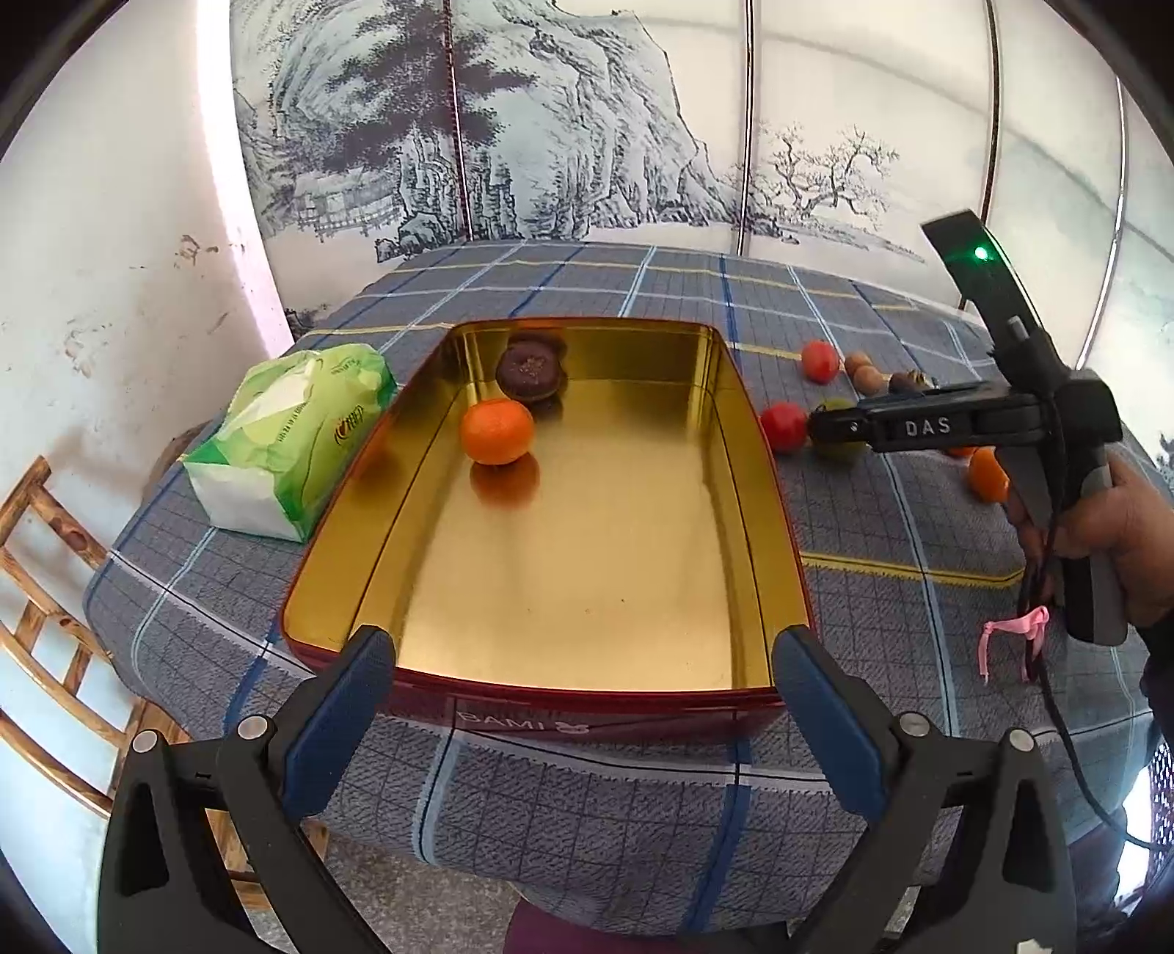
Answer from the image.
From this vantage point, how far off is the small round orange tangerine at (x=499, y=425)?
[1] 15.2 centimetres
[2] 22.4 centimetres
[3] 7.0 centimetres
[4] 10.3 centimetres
2
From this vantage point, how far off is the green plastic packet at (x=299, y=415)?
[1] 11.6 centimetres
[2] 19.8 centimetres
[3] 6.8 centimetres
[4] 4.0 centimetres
2
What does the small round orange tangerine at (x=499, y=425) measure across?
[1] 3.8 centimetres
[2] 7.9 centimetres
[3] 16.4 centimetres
1
